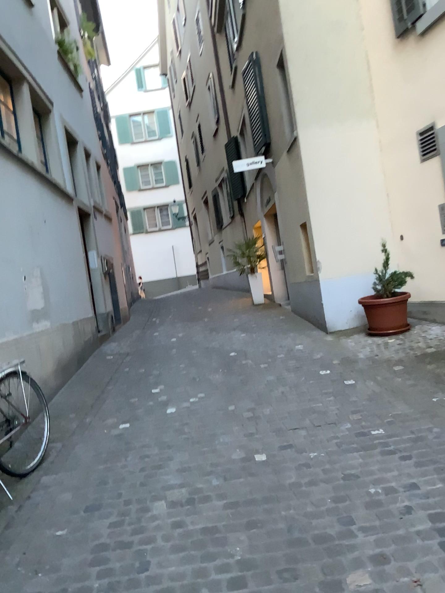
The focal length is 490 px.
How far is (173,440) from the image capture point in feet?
11.8

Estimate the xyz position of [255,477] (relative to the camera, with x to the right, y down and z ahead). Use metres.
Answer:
(0.19, 1.08, 2.84)

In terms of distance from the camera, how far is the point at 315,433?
335 cm

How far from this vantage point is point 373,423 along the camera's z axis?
11.0ft

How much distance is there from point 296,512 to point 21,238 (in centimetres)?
349

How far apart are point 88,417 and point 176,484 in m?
1.79

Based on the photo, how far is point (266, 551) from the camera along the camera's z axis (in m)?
2.15

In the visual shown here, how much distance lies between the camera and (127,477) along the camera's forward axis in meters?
3.06

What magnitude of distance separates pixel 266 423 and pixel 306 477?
2.99 ft

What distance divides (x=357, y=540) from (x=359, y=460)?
75cm

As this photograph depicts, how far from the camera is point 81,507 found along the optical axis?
9.05ft

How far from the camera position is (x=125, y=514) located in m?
2.62

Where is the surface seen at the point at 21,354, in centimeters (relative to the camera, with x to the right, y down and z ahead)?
(-181, 58, 445)

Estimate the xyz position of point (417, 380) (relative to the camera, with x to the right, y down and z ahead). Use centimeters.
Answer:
(163, 75, 411)

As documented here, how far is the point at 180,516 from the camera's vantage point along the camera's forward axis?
252 centimetres

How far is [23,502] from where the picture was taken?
9.53ft
